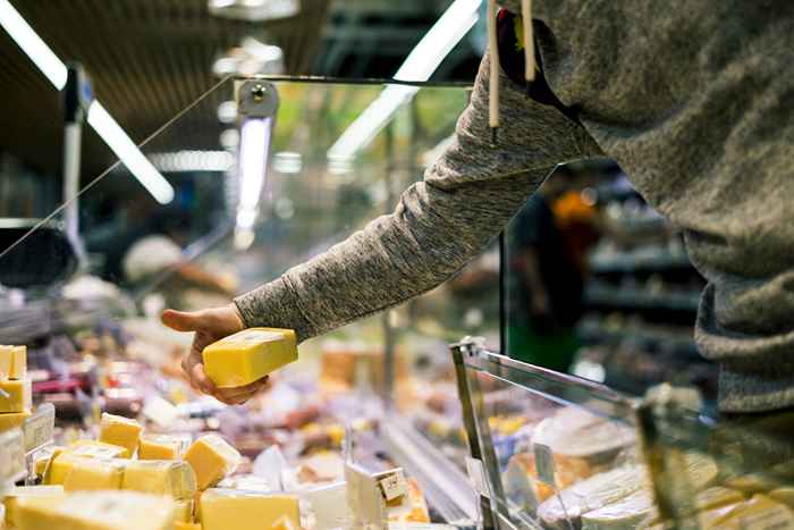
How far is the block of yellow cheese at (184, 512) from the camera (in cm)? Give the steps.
Opposite edges: (183, 499), (183, 522)
Physical span ≈ 3.1 cm
Span in pixels = 522 − 499 = 23 px
Focal length ≈ 820 px
Distance = focal length × physical span ÷ span in pixels = 820 × 3.1 ÷ 23 = 110.5 cm
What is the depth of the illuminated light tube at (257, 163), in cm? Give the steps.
Opposite edges: (258, 118), (246, 208)
Physical span ≈ 22.8 cm
Span in pixels = √((258 − 246)² + (208 − 118)²) = 91 px
Distance = focal length × physical span ÷ span in pixels = 820 × 22.8 ÷ 91 = 205.5 cm
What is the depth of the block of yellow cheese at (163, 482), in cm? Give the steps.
Opposite edges: (123, 473), (196, 485)
Physical span ≈ 10.1 cm
Span in pixels = √((196 − 123)² + (485 − 473)²) = 74 px
Distance = focal length × physical span ÷ span in pixels = 820 × 10.1 ÷ 74 = 111.9 cm
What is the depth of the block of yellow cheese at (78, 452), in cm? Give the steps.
Opposite edges: (41, 483), (126, 449)
Physical span ≈ 13.7 cm
Span in pixels = √((126 − 41)² + (483 − 449)²) = 92 px
Distance = focal length × physical span ÷ span in pixels = 820 × 13.7 ÷ 92 = 122.1 cm
